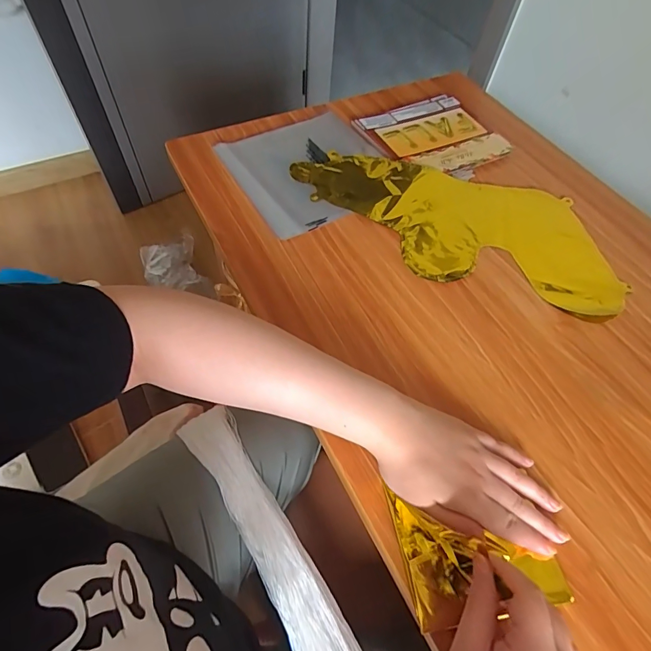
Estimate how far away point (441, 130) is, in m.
0.615
